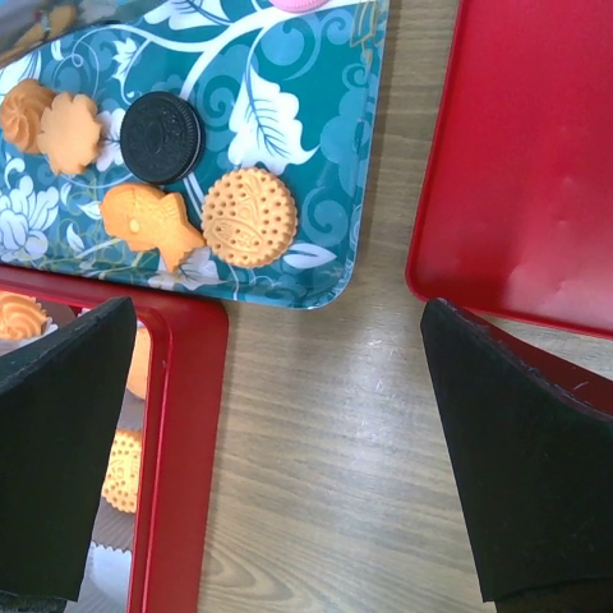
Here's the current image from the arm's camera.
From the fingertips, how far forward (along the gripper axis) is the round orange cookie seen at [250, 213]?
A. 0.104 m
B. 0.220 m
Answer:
A
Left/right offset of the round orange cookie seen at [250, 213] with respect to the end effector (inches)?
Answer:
0.4 in left.
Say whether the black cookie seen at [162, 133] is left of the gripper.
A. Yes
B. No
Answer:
A
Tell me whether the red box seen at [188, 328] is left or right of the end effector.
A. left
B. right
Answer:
A
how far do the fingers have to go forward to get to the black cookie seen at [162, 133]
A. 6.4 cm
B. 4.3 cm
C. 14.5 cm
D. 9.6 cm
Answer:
C
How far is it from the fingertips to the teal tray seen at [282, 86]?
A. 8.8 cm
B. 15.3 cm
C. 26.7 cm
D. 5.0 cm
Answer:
B
